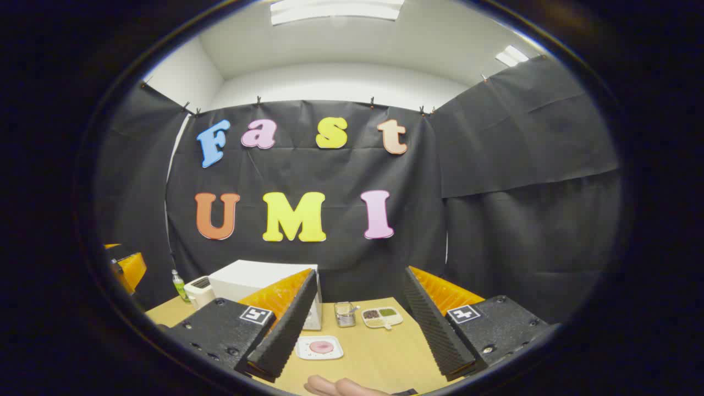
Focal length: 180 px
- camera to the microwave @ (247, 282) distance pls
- 48.6cm
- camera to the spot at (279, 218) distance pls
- 88.2cm
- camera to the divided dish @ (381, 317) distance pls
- 60.4cm
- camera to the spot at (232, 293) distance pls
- 45.0cm
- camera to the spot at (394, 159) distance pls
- 101.8cm
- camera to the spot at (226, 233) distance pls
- 78.9cm
